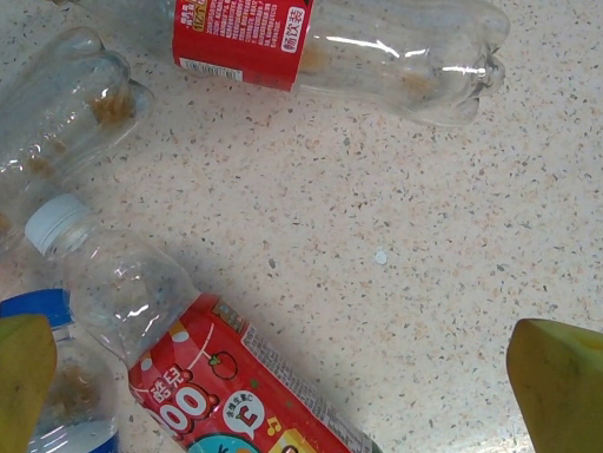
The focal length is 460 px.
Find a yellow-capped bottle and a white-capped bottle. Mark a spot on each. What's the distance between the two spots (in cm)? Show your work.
Yellow-capped bottle: pixel (285, 21), depth ≈ 21.7 cm
White-capped bottle: pixel (167, 327), depth ≈ 19.9 cm
Offset across the image ≈ 14.8 cm
Depth offset = 21.7 − 19.9 = 1.8 cm
Straight-line distance = √(offset across the image² + depth offset²) = √(14.8² + 1.8²) = 14.9 cm
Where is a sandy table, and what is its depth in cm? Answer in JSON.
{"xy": [462, 198], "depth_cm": 27.7}
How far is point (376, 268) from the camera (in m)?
0.266
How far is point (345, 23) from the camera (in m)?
0.221
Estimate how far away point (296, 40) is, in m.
0.220
